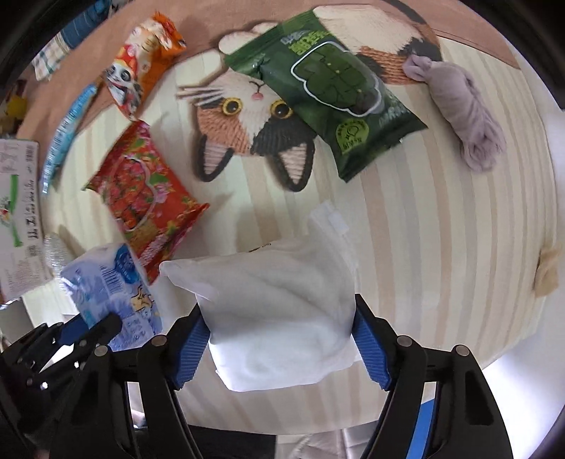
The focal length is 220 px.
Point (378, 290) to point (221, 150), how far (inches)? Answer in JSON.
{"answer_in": 5.1}

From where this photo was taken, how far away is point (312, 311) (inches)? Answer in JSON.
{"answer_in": 3.9}

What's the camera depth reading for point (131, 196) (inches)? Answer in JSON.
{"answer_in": 4.5}

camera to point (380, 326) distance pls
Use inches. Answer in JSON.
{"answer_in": 3.2}

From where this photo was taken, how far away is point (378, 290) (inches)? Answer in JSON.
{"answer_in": 5.0}

